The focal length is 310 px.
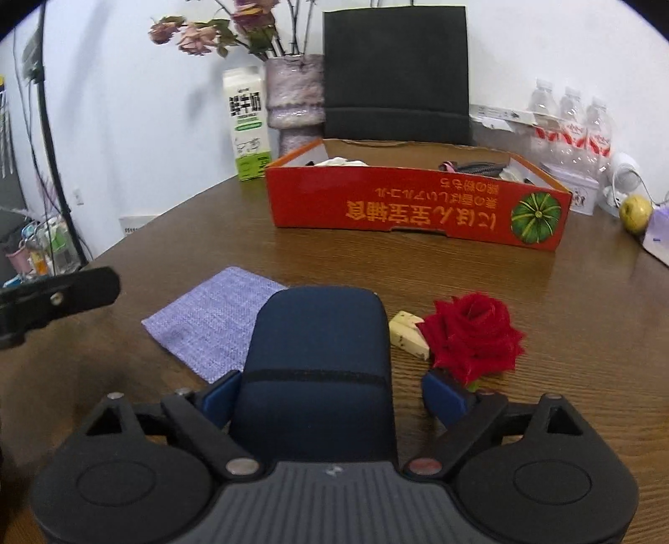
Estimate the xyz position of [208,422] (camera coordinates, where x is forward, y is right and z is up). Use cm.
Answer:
(7.2, -3.3, -3.1)

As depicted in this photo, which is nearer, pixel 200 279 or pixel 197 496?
pixel 197 496

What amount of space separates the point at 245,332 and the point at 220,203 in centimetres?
33.3

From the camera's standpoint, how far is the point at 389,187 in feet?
0.925

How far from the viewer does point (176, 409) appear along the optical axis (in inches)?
3.03

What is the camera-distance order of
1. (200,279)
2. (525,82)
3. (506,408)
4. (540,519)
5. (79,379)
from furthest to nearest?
(525,82), (200,279), (79,379), (506,408), (540,519)

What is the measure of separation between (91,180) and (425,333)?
1474mm

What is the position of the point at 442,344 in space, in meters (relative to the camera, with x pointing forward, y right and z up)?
(0.156, 0.056, -0.022)

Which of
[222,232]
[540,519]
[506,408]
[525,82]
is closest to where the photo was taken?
[540,519]

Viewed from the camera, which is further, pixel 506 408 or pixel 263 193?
pixel 263 193

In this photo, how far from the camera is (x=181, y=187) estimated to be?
83.2 centimetres

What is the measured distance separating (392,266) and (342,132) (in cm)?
35.7

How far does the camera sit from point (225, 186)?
53.8 cm

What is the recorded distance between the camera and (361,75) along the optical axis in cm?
42.2

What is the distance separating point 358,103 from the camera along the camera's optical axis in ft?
1.491

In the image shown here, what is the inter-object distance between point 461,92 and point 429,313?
40.1 centimetres

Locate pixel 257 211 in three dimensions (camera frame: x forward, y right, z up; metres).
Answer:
(0.398, -0.106, 0.123)

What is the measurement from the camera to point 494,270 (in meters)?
0.251

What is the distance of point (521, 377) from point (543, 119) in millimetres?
413

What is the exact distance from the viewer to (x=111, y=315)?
0.758ft

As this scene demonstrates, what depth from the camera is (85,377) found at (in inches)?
6.72

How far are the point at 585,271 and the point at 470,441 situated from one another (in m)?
0.301

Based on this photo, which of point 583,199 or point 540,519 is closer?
point 540,519
